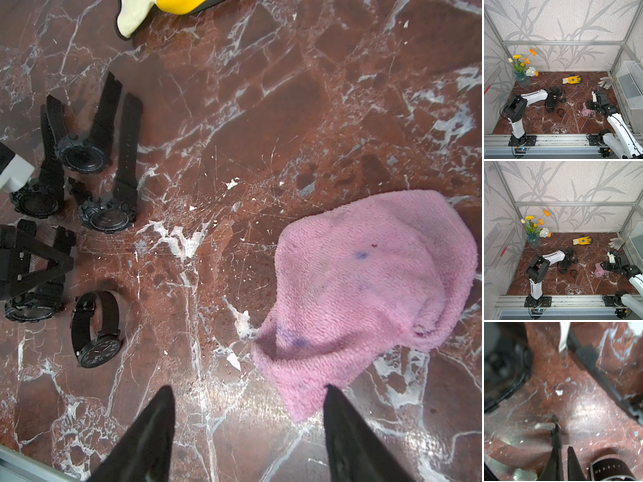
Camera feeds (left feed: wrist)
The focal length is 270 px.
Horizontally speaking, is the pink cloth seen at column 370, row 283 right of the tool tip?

Yes.

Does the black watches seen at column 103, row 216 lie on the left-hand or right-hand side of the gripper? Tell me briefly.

Pretty sure it's left.

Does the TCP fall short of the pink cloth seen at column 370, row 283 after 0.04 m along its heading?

Yes.

